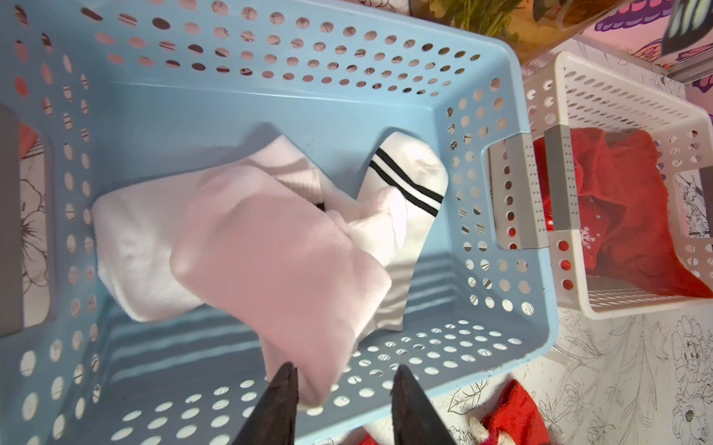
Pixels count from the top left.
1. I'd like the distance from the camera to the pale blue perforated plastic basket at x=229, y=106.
The camera is 20.5 centimetres from the pale blue perforated plastic basket at x=229, y=106.
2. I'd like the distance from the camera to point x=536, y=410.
The camera is 29.0 centimetres from point x=536, y=410.
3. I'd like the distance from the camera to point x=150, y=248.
The camera is 16.4 centimetres from point x=150, y=248.
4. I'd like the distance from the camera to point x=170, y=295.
The camera is 16.5 centimetres from point x=170, y=295.
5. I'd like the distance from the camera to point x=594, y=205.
The camera is 29.4 centimetres from point x=594, y=205.
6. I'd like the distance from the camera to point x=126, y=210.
The camera is 16.2 centimetres from point x=126, y=210.
